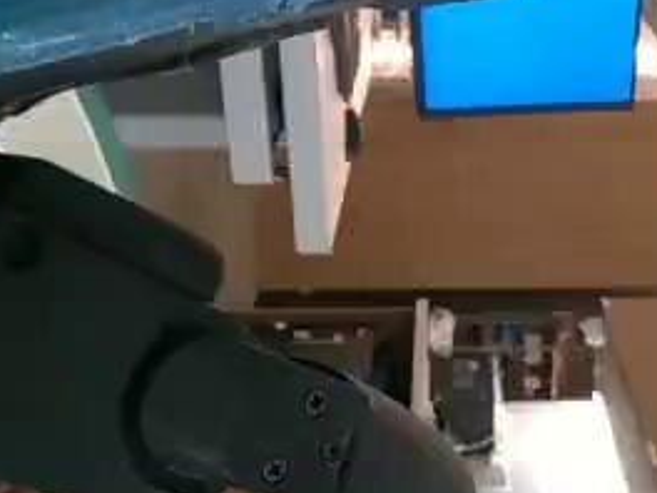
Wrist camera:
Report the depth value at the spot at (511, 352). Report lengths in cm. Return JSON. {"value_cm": 352.6}
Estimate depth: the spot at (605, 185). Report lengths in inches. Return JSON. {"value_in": 141.6}
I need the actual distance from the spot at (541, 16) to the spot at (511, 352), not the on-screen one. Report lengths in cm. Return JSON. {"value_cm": 226.1}
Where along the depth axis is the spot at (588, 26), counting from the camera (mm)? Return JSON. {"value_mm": 1402}
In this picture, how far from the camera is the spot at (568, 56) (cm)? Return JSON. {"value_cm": 143.7}
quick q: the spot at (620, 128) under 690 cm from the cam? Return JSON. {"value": true}
